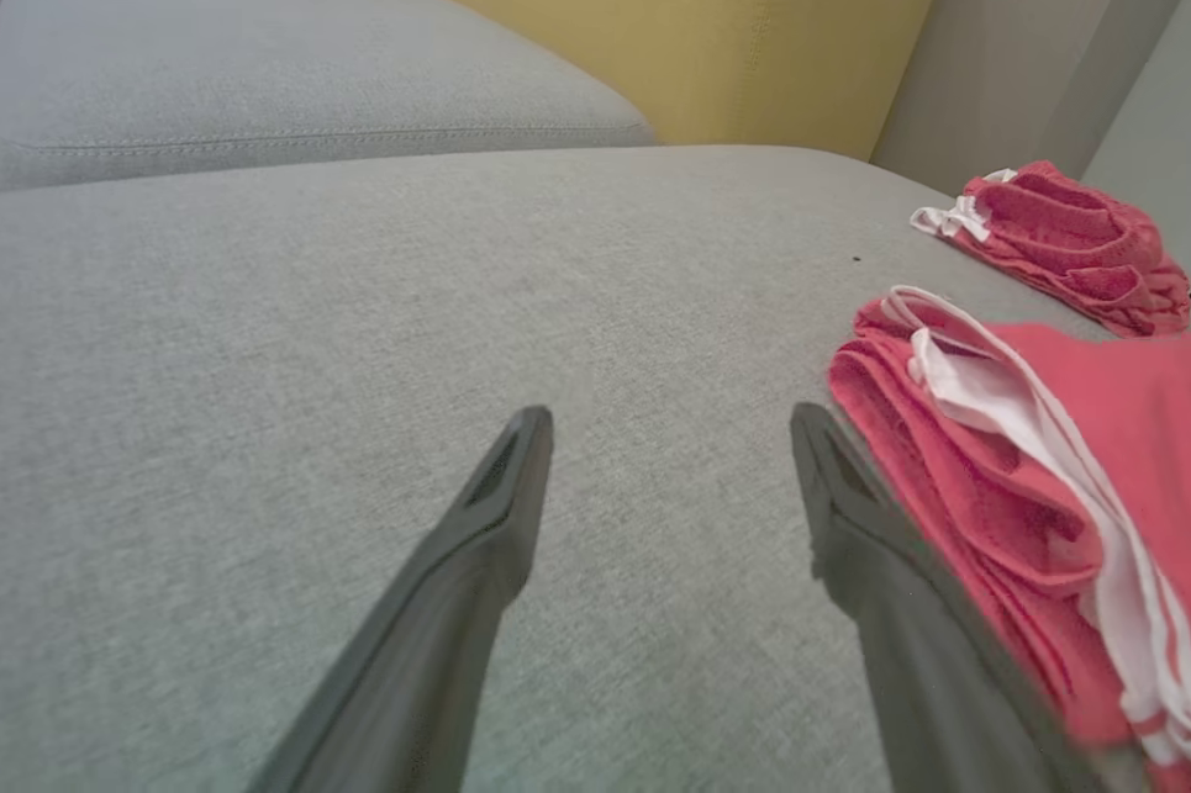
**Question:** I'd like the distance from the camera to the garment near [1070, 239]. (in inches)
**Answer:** 13.9 in

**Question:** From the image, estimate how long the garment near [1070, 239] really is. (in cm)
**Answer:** 14.3 cm

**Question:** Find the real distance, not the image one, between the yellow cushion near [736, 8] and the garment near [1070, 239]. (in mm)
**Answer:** 428 mm

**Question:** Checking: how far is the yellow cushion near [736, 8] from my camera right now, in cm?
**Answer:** 61.2 cm

